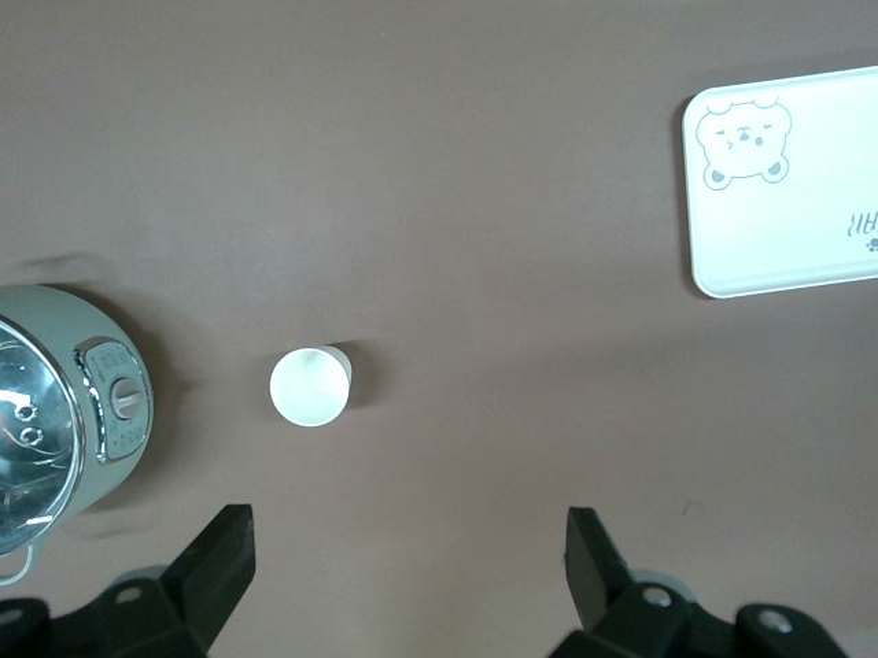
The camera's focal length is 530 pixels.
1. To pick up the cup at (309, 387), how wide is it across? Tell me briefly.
The real width of the cup at (309, 387) is roughly 7.7 centimetres.
